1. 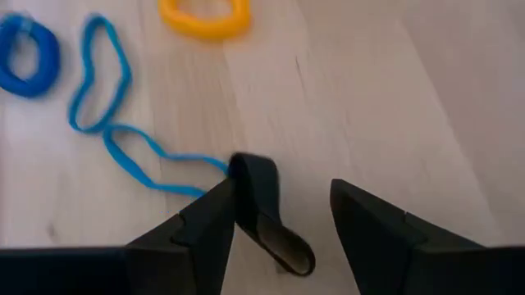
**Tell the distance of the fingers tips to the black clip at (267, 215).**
1.3 cm

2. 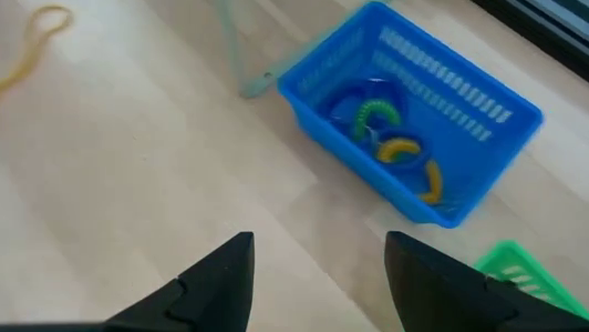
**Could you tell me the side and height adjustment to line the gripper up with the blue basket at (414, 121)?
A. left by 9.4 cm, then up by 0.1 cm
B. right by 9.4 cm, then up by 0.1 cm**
B.

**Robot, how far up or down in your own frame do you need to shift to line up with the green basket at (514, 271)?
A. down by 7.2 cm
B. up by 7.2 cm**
A.

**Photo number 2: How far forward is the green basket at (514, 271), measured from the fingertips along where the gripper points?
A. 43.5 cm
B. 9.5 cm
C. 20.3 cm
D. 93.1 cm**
B.

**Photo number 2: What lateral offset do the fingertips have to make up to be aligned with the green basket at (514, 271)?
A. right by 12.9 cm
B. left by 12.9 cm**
A.

